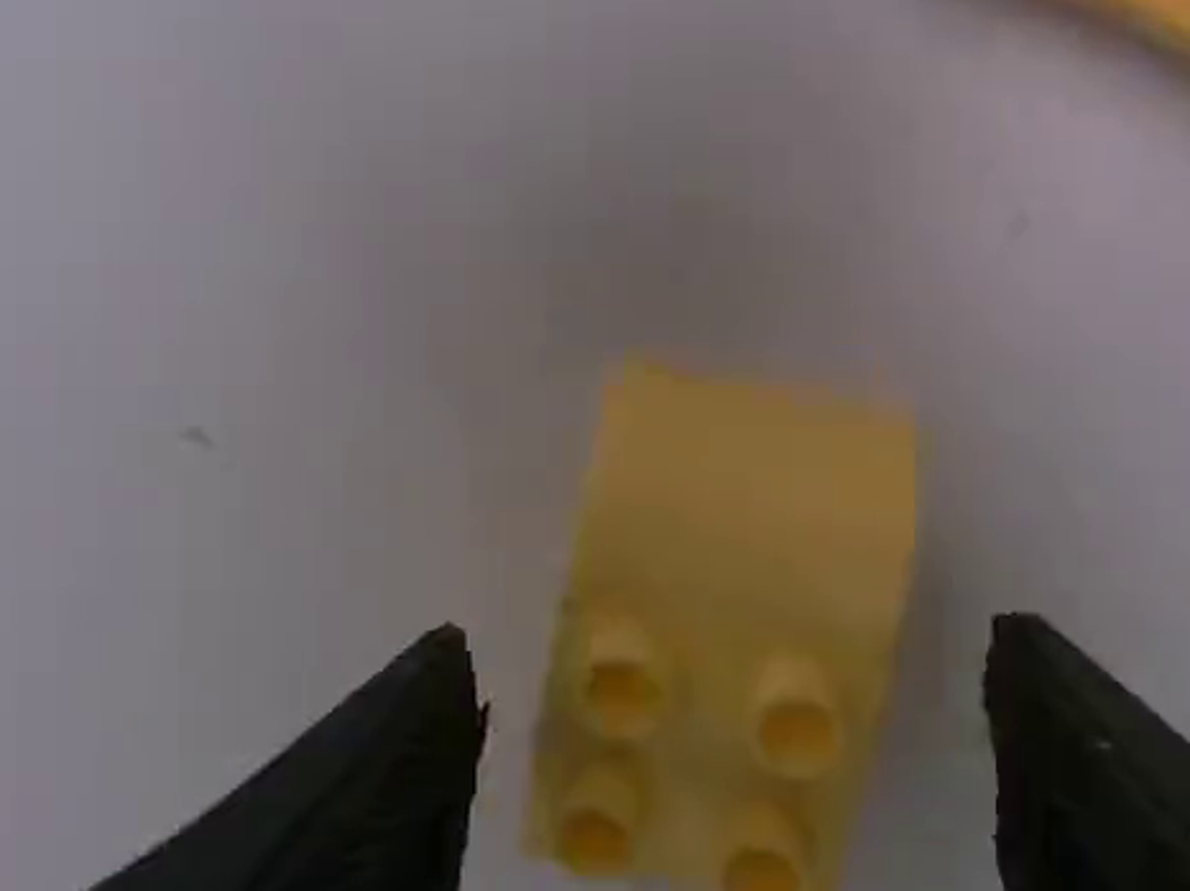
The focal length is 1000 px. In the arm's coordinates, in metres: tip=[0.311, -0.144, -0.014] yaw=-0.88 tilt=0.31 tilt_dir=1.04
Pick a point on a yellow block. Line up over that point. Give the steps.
Yellow block: pixel (734, 547)
Spot straight below the gripper: (736, 675)
Error right in the picture ~ 0.000 m
Error up in the picture ~ 0.014 m
Picture right, in the arm's axes = (cos(yaw), sin(yaw)) = (cos(-0.88), sin(-0.88)) = (0.637, -0.771)
Picture up, in the arm's axes = (-sin(yaw), cos(yaw)) = (0.771, 0.637)
Move = error right * picture right + error up * picture up = 0.000 * (0.637, -0.771) + 0.014 * (0.771, 0.637) = (0.011, 0.009) m
New position = tip + move = (0.311, -0.144) + (0.011, 0.009) = (0.322, -0.135) m
Length of the move = sqrt(0.011**2 + 0.009**2) = 0.014 m
Lined up before the move (within 0.02 m)? 0.014 < 0.02, so yes
